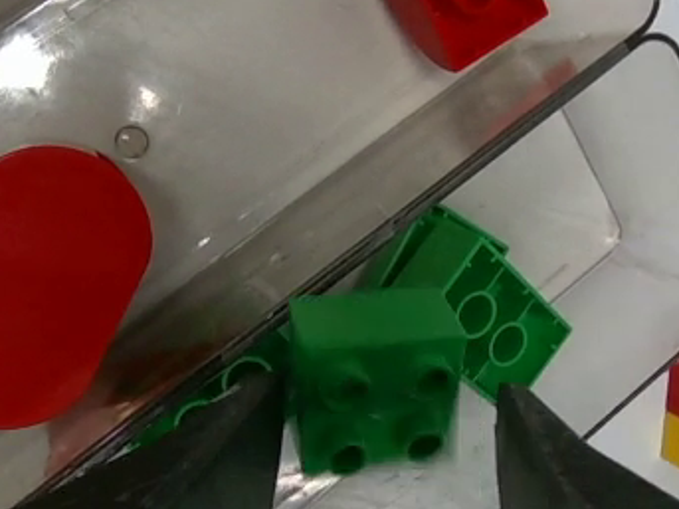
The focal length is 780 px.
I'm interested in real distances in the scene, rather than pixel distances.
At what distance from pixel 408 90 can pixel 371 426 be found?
11.1 cm

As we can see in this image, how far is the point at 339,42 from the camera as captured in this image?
0.215 meters

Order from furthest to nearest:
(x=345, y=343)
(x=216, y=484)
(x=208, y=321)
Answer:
(x=208, y=321) → (x=345, y=343) → (x=216, y=484)

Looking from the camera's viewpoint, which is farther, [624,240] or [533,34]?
[624,240]

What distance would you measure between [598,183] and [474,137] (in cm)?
8.6

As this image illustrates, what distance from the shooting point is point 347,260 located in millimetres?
163

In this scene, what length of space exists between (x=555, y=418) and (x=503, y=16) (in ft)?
0.404

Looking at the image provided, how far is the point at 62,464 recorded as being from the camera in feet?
0.533

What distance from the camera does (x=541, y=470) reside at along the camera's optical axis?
9.4 centimetres

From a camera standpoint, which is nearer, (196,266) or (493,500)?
(493,500)

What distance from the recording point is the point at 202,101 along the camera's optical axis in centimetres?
20.7

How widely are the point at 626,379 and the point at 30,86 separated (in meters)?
0.165

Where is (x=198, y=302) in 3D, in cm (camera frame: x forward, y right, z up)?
(20.3, -3.5, -1.2)

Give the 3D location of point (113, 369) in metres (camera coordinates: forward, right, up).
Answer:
(0.195, -0.055, -0.028)

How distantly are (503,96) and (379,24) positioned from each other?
0.134ft

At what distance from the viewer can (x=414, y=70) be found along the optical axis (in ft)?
0.729

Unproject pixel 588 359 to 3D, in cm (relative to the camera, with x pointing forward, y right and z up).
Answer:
(22.0, 7.3, -3.1)

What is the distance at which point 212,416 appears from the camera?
12.0 centimetres

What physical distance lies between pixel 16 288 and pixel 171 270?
0.049 m

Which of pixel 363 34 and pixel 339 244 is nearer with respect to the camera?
pixel 339 244

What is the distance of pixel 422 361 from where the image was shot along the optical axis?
0.140m

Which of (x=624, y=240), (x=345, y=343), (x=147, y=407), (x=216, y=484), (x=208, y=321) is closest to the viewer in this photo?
(x=216, y=484)

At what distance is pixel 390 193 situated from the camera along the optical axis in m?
0.182
